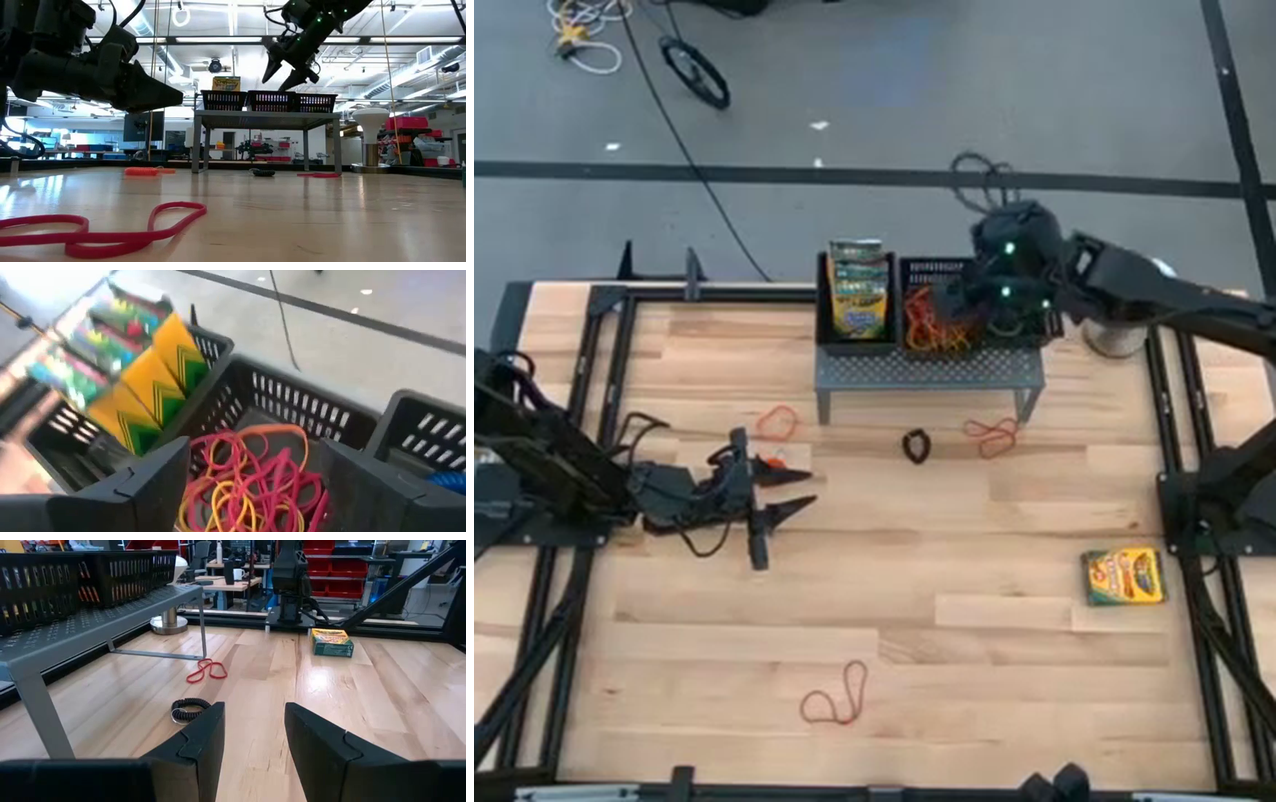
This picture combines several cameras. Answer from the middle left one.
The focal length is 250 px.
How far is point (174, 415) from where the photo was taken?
18.7cm

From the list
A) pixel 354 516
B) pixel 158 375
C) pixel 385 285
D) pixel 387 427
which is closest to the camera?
pixel 354 516

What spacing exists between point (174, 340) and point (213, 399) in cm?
5.0

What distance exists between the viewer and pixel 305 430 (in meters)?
0.191

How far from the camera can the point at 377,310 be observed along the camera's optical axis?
1.418 m

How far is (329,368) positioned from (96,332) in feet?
4.247

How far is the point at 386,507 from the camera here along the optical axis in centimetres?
6.6

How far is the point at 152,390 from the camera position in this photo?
6.39 inches

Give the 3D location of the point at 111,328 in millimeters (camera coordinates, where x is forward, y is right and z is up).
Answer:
(157, -76, 46)

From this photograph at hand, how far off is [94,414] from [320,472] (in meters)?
0.155

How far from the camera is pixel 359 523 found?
0.254 ft

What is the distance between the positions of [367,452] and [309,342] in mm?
1389

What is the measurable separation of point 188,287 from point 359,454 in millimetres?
2021

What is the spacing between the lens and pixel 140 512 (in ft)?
0.209

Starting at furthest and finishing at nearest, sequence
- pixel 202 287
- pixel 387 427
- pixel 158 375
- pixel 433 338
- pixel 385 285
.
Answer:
pixel 202 287 → pixel 385 285 → pixel 433 338 → pixel 158 375 → pixel 387 427

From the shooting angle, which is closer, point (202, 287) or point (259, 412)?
point (259, 412)

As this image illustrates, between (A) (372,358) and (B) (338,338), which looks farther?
(B) (338,338)

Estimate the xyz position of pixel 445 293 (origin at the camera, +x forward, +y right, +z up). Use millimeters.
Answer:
(1369, 1187, 602)

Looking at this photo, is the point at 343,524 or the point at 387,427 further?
the point at 387,427

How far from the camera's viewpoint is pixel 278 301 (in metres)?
1.640

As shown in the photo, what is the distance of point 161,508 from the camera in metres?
0.077

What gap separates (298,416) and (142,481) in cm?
14.2

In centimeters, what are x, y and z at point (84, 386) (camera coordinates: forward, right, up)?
(14.0, -8.4, 0.8)
